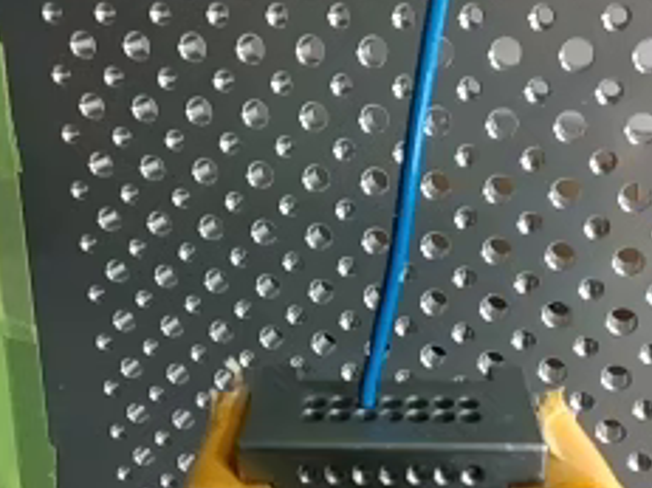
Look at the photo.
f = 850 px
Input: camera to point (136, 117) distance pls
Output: 0.297m
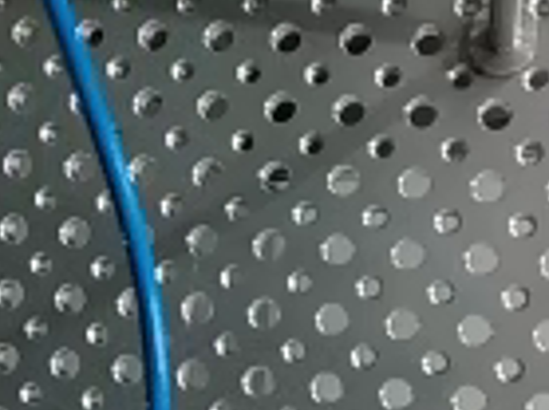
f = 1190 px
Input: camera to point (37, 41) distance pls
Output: 0.366m
